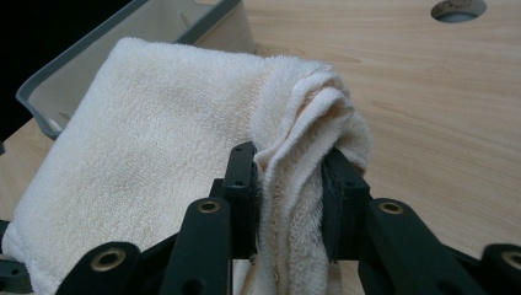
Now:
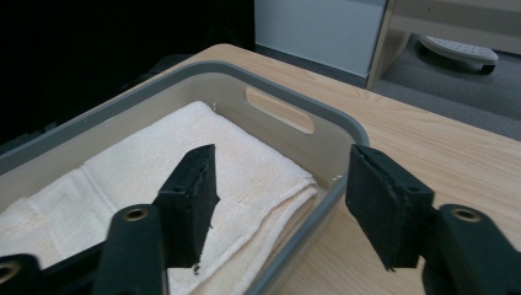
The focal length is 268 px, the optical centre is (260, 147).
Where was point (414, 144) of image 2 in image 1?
[323, 0]
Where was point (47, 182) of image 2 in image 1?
[88, 69]
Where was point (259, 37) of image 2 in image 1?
out of view
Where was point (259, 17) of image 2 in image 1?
out of view
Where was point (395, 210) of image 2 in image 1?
on the gripper
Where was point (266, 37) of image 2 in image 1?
out of view
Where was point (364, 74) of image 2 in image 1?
out of view
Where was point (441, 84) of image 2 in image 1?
out of view
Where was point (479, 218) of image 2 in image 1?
on the gripper
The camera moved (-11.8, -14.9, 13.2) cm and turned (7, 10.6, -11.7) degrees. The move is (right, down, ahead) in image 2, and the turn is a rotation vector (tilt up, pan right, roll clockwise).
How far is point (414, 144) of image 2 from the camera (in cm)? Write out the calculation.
In image 1: (323, 0)
Lens distortion: small
With the camera's turn undone = (323, 0) rotated by (-7, -10.6, 11.7) degrees = (293, 53)
Disparity in x = 293 − 414 = -121 px
Pixels from centre = 293 − 260 = 33 px
Depth = (focal length × move right − pixels from centre × move ahead) ÷ disparity = (268 × (-11.8) − 33 × 13.2) ÷ (-121) = (-3162.4 − 435.6) ÷ (-121) = -3598 ÷ (-121) = 29.7 cm
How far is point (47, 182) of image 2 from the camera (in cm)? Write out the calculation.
In image 1: (88, 69)
Lens distortion: small
With the camera's turn undone = (88, 69) rotated by (-7, -10.6, 11.7) degrees = (36, 53)
Disparity in y = 53 − 182 = -129 px
Pixels from centre = 53 − 147 = -94 px
Depth = (focal length × move down − pixels from centre × move ahead) ÷ disparity = (268 × (-14.9) − (-94) × 13.2) ÷ (-129) = (-3993.2 − (-1240.8)) ÷ (-129) = -2752.4 ÷ (-129) = 21.3 cm
